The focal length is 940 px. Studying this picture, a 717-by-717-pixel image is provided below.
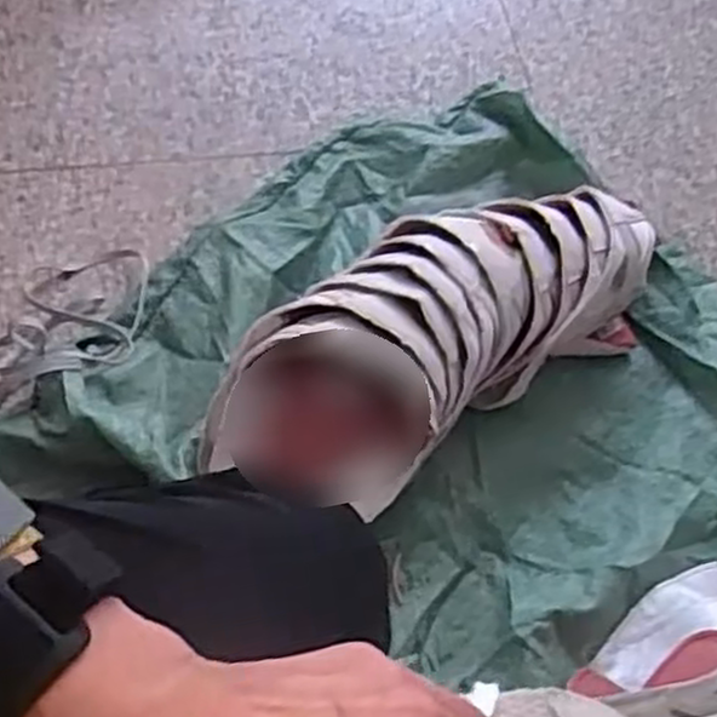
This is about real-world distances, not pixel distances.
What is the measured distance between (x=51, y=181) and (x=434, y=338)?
0.381 meters

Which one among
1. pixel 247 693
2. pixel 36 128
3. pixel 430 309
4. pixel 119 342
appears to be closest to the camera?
pixel 247 693

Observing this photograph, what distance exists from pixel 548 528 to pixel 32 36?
644 millimetres

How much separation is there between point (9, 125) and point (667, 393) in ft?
2.084

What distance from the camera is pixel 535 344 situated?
751 millimetres

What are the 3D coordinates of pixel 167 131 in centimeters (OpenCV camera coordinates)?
(-17.6, -20.9, 87.7)

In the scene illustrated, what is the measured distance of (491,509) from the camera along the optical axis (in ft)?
2.510

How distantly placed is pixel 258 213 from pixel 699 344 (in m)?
0.409

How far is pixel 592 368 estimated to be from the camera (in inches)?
32.71

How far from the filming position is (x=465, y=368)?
70.6cm

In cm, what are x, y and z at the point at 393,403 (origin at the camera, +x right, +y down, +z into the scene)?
(2.6, 3.4, 70.0)

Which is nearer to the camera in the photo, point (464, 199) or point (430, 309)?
point (430, 309)

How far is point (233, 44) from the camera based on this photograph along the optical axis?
91.5cm

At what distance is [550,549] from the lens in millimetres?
766

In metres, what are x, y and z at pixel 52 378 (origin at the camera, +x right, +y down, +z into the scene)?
(-0.231, 0.015, 0.705)

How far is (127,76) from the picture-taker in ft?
2.904

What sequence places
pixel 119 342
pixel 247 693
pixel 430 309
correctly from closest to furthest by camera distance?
1. pixel 247 693
2. pixel 430 309
3. pixel 119 342

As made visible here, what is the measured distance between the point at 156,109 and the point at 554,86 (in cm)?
39.2

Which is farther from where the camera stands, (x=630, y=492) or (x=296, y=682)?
(x=630, y=492)

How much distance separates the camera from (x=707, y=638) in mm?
733

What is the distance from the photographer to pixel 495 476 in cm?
77.7

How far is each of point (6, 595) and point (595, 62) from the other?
0.880m

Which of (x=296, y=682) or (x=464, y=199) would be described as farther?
(x=464, y=199)
